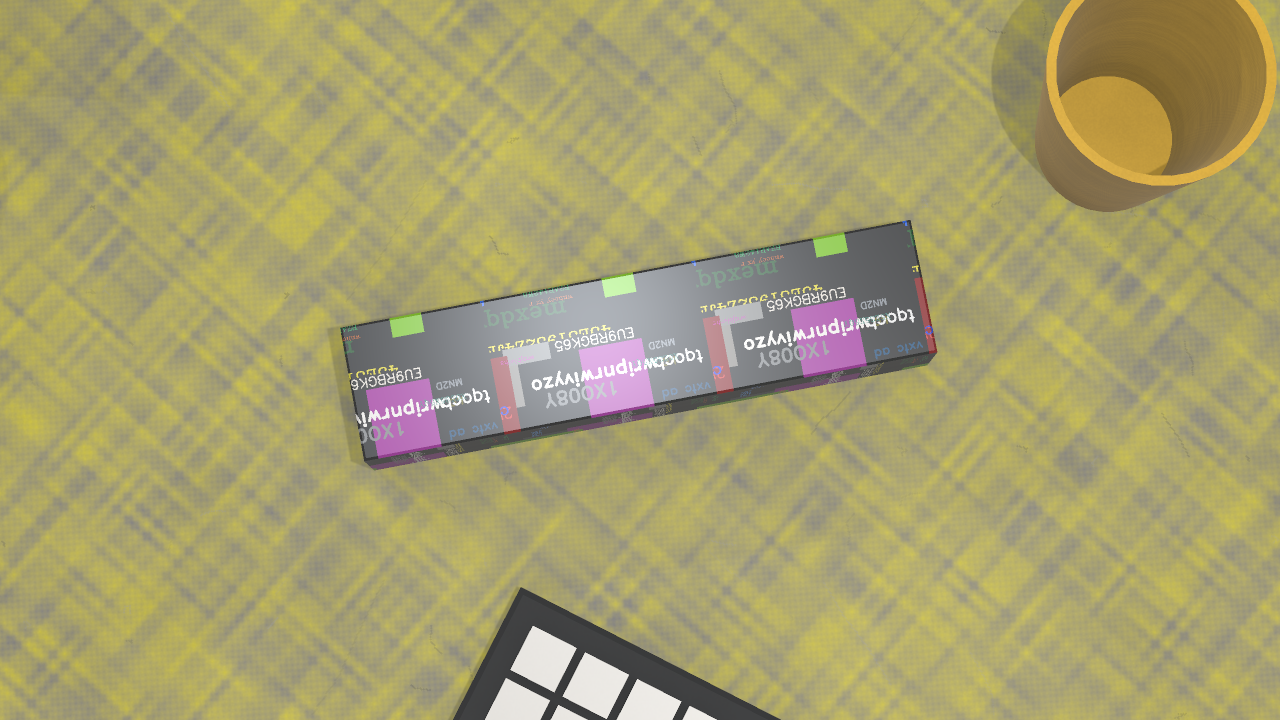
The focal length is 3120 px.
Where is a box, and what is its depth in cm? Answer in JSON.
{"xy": [638, 345], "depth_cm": 100.1}
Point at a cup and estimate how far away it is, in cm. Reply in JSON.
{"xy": [1150, 96], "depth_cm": 104.6}
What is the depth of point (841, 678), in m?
1.028
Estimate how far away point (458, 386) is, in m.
1.000
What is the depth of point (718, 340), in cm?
100.2
